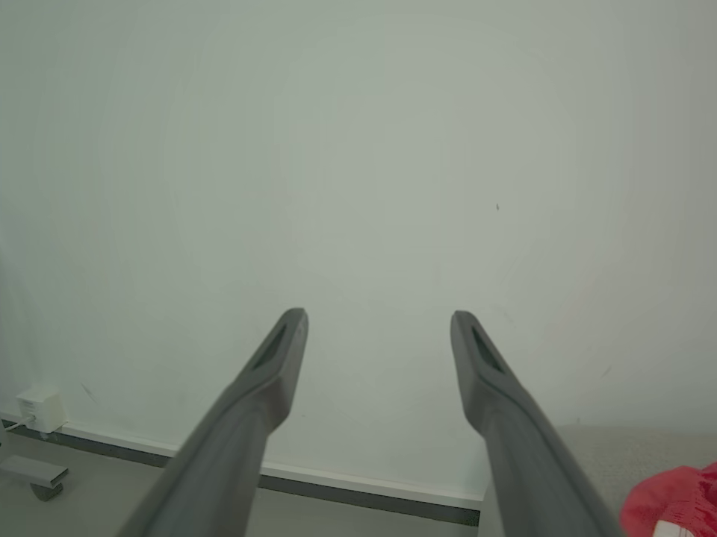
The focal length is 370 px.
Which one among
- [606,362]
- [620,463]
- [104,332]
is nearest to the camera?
[620,463]

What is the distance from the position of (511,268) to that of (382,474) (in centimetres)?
47.4

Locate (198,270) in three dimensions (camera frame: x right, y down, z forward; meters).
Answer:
(-0.294, 0.005, 0.688)

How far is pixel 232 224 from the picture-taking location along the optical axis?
2.119 feet

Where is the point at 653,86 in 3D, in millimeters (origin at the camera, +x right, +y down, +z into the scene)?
(364, -227, 432)

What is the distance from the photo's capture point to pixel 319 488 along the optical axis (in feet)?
2.392

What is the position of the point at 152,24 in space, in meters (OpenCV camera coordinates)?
(-0.323, -0.383, 0.607)

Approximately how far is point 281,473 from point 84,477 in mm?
476

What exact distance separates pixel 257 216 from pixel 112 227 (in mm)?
311

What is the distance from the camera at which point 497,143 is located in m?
0.501

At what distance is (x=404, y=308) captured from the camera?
0.592 m

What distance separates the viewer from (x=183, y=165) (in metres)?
0.649

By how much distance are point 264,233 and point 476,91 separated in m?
0.388

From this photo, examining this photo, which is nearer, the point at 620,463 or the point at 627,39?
the point at 620,463

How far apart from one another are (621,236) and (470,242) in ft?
0.672

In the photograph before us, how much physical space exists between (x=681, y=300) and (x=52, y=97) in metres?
1.091

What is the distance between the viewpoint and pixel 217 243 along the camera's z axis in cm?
66.4

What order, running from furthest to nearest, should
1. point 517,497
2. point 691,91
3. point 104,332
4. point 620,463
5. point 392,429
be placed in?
point 104,332
point 392,429
point 691,91
point 620,463
point 517,497

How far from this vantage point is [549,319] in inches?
20.83

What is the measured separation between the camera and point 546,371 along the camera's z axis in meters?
0.547

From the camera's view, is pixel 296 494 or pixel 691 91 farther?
pixel 296 494

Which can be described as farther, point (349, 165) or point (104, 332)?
point (104, 332)

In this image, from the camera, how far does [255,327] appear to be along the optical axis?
2.239ft
